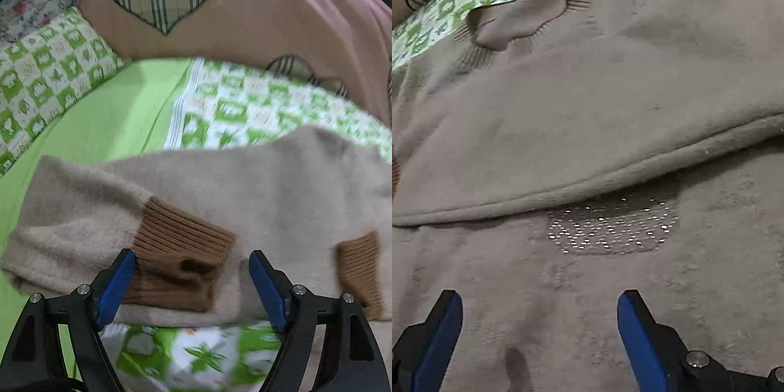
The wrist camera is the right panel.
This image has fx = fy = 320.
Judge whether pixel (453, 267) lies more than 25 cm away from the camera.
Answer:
no
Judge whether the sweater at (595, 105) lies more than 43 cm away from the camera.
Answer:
no
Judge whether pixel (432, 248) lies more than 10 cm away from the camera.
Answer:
yes
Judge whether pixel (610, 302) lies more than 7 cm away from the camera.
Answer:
yes
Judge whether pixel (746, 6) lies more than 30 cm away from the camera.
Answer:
no
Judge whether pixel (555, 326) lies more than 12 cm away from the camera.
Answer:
yes
